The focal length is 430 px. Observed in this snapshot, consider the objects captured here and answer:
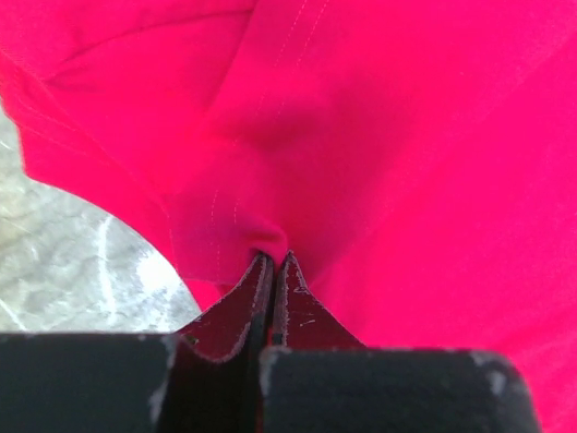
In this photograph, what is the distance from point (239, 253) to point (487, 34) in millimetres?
129

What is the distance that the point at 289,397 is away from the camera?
0.102 feet

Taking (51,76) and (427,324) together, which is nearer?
(51,76)

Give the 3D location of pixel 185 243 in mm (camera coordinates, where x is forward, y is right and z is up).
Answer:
(172, -41, -11)

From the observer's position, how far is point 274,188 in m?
0.172

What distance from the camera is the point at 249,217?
166mm

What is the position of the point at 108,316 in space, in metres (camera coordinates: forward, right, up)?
(0.192, -0.080, -0.045)

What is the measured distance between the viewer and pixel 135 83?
15.7cm

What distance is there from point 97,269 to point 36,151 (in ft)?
0.178

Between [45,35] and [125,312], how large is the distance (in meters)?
0.115

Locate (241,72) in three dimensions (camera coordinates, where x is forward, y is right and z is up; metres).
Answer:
(0.161, -0.018, 0.054)

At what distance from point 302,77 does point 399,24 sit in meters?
0.042

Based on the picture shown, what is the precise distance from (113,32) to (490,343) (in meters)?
0.228

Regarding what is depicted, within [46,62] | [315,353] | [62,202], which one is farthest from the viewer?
[62,202]

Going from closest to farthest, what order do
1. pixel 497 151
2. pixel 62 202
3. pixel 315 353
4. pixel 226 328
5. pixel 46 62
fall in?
pixel 315 353 → pixel 226 328 → pixel 46 62 → pixel 62 202 → pixel 497 151

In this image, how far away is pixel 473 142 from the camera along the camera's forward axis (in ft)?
0.626

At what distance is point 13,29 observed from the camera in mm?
142

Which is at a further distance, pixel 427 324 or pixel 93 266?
pixel 427 324

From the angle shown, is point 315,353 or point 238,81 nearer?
point 315,353

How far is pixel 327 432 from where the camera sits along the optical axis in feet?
0.097

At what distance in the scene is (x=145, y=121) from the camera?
161mm

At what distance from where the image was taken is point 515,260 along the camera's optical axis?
0.707 ft

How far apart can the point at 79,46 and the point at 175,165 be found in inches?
2.06
